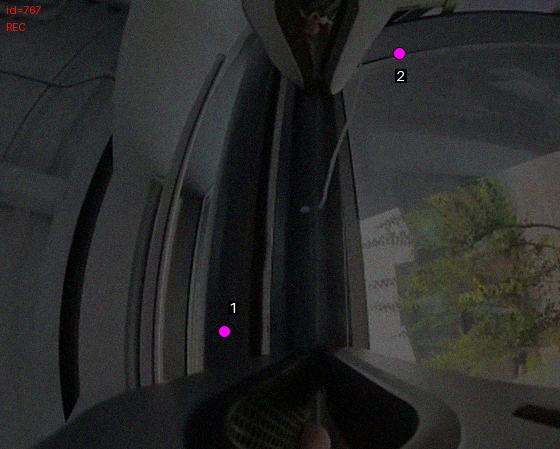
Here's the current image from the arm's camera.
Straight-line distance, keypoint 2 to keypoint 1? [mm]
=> 431
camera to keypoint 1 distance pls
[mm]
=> 139
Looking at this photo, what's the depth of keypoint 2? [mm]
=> 264
